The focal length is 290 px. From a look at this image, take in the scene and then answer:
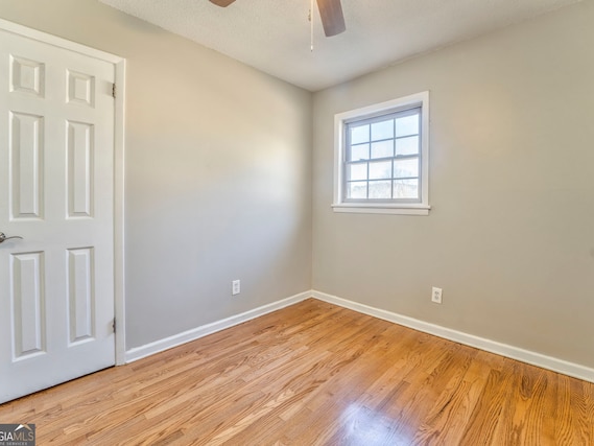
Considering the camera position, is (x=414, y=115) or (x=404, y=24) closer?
(x=404, y=24)

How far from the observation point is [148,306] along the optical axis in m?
2.24

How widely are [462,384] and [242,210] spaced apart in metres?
2.20

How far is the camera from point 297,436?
4.79ft

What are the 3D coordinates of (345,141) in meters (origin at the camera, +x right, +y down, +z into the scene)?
(0.55, -0.92, 3.30)

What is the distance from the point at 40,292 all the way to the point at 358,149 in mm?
2920

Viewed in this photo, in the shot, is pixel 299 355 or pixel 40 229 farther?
pixel 299 355

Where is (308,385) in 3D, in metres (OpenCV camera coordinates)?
(0.08, 1.04, 1.86)

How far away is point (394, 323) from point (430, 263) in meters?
0.70

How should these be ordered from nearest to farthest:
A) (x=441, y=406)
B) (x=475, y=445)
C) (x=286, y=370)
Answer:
(x=475, y=445)
(x=441, y=406)
(x=286, y=370)

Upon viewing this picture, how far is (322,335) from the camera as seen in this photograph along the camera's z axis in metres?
2.56

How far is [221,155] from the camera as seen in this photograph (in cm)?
263

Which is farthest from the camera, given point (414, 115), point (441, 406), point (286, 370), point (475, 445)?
point (414, 115)

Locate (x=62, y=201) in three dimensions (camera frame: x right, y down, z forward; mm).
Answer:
(-1451, -136, 1836)

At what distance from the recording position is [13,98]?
5.42 feet

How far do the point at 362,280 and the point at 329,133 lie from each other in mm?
1693

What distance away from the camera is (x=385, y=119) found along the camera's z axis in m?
2.94

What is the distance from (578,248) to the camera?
1.90 meters

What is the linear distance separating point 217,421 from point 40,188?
168cm

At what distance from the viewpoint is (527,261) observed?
2102mm

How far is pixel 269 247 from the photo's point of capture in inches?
123

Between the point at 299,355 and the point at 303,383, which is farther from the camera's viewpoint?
the point at 299,355

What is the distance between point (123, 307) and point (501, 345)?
2.84 m
